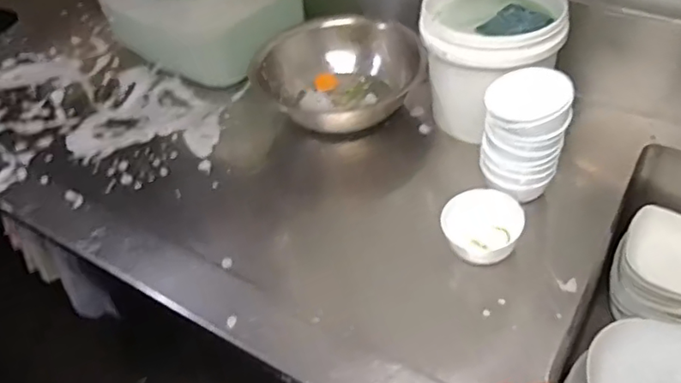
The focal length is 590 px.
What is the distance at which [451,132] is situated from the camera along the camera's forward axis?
3.148ft

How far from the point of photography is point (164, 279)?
0.79 meters

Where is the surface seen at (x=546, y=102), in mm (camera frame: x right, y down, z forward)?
(268, -116, 735)

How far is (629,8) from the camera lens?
0.89 meters

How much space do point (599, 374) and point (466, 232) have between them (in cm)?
28.4

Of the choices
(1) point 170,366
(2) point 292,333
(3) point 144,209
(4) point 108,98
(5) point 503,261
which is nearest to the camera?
(2) point 292,333

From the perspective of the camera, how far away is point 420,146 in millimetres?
997

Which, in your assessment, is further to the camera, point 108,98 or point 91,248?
point 108,98

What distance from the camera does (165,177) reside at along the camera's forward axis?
0.97 m

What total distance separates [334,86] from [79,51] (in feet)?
1.85

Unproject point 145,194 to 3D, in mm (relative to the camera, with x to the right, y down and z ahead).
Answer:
(-299, 2, 950)

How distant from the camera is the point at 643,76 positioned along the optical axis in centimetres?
94.2

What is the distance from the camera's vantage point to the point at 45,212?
905mm

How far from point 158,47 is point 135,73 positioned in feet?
0.29

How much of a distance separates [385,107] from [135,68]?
0.53 m

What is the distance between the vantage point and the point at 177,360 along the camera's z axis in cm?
167.3

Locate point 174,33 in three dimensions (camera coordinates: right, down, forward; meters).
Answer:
(-0.296, -0.286, 1.079)

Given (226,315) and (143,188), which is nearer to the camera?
(226,315)

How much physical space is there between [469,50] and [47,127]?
0.75 m

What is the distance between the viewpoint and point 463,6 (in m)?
0.96

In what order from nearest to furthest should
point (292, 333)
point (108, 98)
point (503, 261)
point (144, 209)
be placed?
point (292, 333) → point (503, 261) → point (144, 209) → point (108, 98)

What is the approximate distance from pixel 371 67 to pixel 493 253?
0.43 meters

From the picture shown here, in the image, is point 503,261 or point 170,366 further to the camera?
point 170,366
